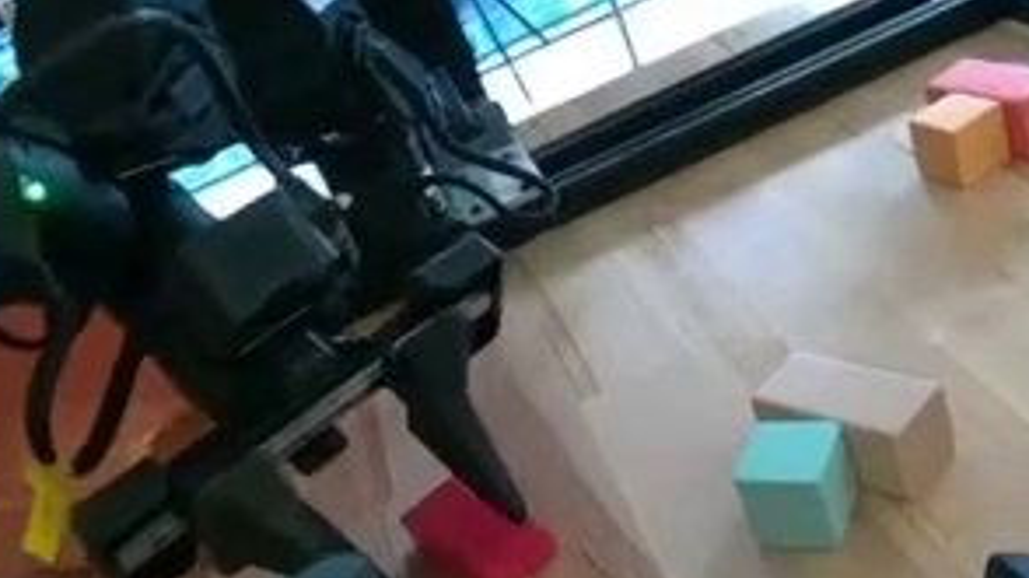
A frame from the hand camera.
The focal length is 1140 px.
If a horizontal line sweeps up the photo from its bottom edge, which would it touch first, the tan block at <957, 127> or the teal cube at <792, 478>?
the teal cube
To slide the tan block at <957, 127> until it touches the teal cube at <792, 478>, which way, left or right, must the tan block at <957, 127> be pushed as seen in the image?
left
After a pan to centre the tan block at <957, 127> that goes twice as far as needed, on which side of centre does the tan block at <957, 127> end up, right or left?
left
